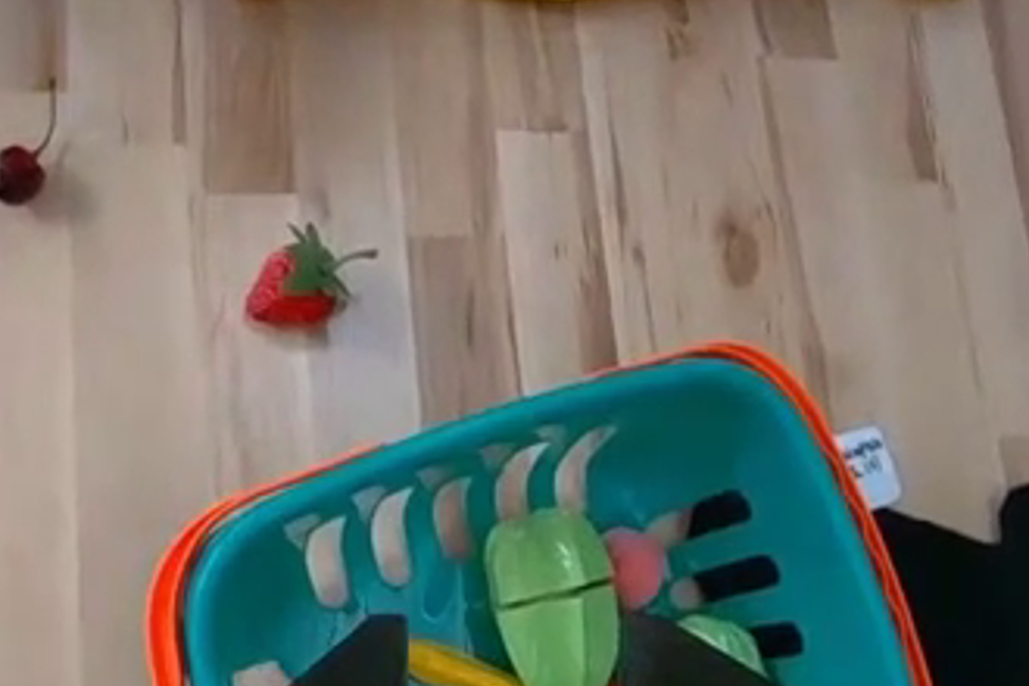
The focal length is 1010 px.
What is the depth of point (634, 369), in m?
0.326
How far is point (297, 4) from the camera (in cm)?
43.9
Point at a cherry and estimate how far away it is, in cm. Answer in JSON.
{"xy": [14, 176], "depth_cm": 38.4}
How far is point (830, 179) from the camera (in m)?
0.476
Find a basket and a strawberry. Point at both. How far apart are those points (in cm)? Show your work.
Basket: pixel (347, 544), depth ≈ 39.1 cm
Strawberry: pixel (297, 294), depth ≈ 38.5 cm
Gap in the image plane ≈ 9.7 cm
Depth gap = 39.1 - 38.5 = 0.6 cm
Distance = sqrt(gap in the image plane^2 + depth gap^2) = sqrt(9.7^2 + 0.6^2) = 9.7 cm
